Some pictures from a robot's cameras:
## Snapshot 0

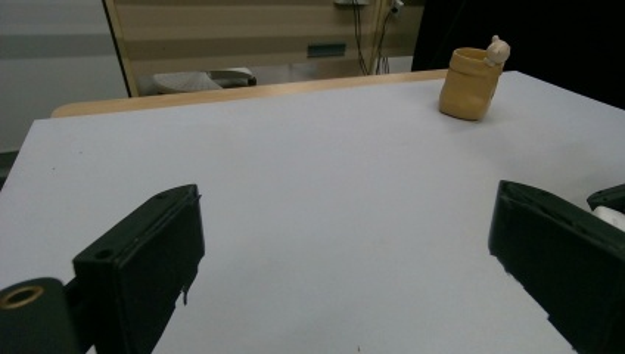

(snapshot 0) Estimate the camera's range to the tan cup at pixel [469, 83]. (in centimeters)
41.2 cm.
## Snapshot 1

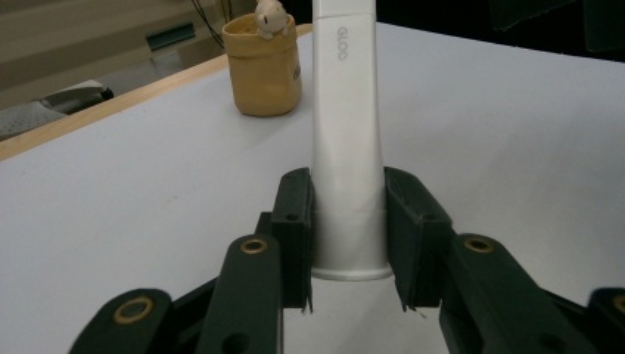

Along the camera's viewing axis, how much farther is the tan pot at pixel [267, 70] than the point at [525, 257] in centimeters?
Around 10.7 cm deeper.
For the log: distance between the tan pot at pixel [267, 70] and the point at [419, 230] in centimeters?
Roughly 25.5 cm in a straight line.
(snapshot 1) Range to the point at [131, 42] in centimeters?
Estimated at 124.7 cm.
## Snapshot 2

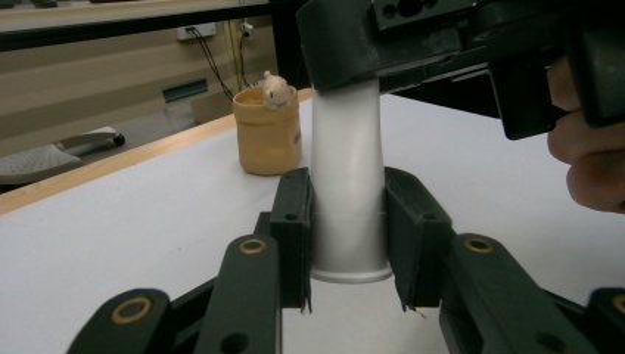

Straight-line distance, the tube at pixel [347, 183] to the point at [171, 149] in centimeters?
Looks like 42.3 cm.
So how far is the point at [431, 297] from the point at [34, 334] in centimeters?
About 25.1 cm, straight-line.
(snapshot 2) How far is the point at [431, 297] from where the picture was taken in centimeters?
Roughly 7.5 cm from the viewpoint.
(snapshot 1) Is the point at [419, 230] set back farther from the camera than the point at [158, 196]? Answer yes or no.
no
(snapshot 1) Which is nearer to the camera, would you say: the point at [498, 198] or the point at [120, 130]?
The point at [498, 198] is the nearer one.
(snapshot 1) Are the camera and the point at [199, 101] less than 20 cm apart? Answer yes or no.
no
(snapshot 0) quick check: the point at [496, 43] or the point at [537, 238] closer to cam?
I'd say the point at [537, 238].
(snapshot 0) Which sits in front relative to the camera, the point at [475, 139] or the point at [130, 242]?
It's the point at [130, 242].
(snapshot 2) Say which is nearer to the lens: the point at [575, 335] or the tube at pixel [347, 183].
It looks like the point at [575, 335] is nearer.
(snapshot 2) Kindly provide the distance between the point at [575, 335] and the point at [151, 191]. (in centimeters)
It comes to 35.4 cm.
